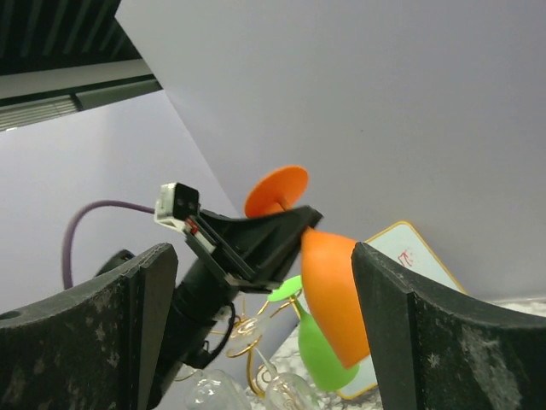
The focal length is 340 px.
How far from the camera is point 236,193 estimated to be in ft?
3.777

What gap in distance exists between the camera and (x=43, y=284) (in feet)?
2.517

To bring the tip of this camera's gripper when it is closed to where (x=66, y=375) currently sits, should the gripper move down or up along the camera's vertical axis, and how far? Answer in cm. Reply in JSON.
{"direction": "down", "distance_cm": 1.7}

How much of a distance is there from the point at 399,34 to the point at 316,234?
0.532 meters

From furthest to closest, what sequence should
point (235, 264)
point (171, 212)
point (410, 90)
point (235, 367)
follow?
point (235, 367) > point (410, 90) > point (171, 212) > point (235, 264)

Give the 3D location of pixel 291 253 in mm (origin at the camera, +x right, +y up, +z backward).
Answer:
(15, -43, -315)

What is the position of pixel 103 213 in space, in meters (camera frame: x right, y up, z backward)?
(-0.463, -0.017, -0.896)

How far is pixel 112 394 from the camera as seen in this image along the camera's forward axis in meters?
0.091

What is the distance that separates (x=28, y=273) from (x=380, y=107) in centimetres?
87.6

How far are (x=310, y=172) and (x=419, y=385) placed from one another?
861 millimetres

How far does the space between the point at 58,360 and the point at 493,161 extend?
2.500 ft

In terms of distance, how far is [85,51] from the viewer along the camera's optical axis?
2.696 m

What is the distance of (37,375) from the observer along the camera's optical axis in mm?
64

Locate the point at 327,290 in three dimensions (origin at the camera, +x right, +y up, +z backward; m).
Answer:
(0.040, -0.064, -0.259)

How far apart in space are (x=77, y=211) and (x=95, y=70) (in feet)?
8.544

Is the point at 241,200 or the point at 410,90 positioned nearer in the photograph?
the point at 410,90

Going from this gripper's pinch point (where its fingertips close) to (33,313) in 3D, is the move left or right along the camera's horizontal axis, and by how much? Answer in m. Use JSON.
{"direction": "left", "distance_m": 0.049}

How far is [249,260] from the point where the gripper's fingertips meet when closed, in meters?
0.163

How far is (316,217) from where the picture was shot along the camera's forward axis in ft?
1.013

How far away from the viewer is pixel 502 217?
68.9 cm

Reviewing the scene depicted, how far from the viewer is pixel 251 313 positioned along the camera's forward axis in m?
1.110

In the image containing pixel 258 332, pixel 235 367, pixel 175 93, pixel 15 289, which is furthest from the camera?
pixel 175 93

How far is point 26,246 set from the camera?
0.768m

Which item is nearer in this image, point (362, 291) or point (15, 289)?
point (362, 291)

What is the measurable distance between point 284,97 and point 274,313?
22.21 inches

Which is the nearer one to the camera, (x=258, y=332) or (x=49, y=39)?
(x=258, y=332)

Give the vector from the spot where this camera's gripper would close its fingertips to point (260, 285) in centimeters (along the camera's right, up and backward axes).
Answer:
(-0.8, -5.3, -16.3)
